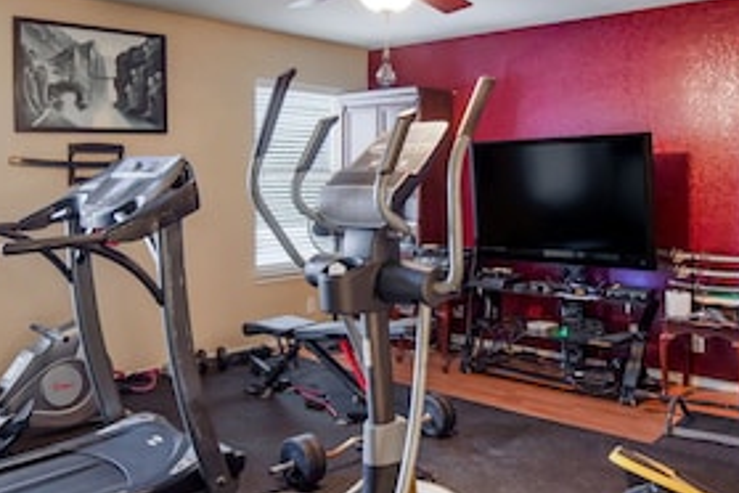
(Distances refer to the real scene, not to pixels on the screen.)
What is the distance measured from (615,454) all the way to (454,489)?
716 millimetres

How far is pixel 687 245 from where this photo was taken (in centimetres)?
443

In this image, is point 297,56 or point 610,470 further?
point 297,56

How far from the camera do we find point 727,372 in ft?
14.1

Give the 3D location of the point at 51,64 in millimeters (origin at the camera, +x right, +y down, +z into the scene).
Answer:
(-1855, -1096, 4334)

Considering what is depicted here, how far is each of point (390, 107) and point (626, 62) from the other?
67.5 inches

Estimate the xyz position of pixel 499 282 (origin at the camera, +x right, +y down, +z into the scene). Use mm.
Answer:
(911, 225, 4868)

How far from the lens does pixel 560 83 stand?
4.93 meters

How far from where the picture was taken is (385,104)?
528cm

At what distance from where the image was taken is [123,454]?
326 centimetres

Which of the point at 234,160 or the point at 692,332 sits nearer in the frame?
the point at 692,332

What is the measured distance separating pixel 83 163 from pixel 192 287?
1126 millimetres

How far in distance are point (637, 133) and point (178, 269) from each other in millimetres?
2855

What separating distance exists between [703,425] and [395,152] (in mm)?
2784

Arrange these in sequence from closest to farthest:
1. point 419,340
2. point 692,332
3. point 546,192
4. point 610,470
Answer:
1. point 419,340
2. point 610,470
3. point 692,332
4. point 546,192

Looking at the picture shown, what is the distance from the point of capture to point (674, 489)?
8.97 feet

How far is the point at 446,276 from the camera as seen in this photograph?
2.03 metres

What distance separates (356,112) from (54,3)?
2.19 m

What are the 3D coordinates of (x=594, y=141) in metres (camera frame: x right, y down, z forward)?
(1.44, -0.67, 4.38)

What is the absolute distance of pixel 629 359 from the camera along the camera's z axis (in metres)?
4.28

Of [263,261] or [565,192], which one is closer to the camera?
[565,192]

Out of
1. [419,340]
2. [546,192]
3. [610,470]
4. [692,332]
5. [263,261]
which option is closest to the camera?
[419,340]

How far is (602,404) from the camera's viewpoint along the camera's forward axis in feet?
13.9
